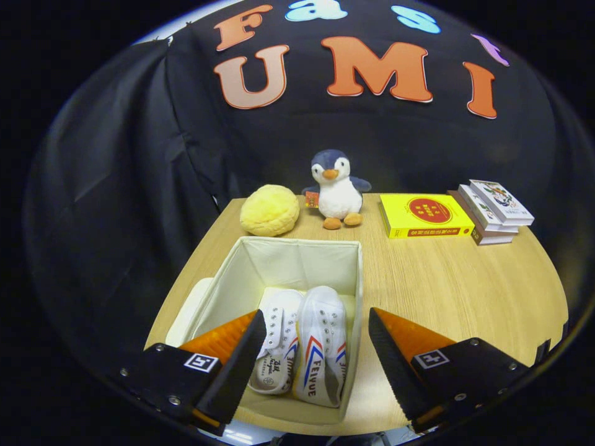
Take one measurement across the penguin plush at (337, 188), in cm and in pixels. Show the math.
Actual size ≈ 13.9 cm
Opposite edges: (318, 192), (368, 182)
Apparent size = √((368 − 318)² + (192 − 182)²) = 51 px
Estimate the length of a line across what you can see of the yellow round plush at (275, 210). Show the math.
Actual size ≈ 16.2 cm
Opposite edges: (240, 208), (299, 212)
Apparent size = √((299 − 240)² + (212 − 208)²) = 59 px
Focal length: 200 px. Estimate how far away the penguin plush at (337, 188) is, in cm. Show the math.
Depth = focal length × actual size / apparent size = 200 × 13.9 / 51 = 54.5 cm
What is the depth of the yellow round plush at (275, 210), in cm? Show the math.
Depth = focal length × actual size / apparent size = 200 × 16.2 / 59 = 54.9 cm
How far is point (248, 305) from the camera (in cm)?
33.2
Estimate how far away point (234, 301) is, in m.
0.290
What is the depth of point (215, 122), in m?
0.685
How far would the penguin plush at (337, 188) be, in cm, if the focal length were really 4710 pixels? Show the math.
Depth = focal length × actual size / apparent size = 4710 × 13.9 / 51 = 1283.7 cm
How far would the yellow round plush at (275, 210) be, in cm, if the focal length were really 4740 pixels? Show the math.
Depth = focal length × actual size / apparent size = 4740 × 16.2 / 59 = 1301.5 cm
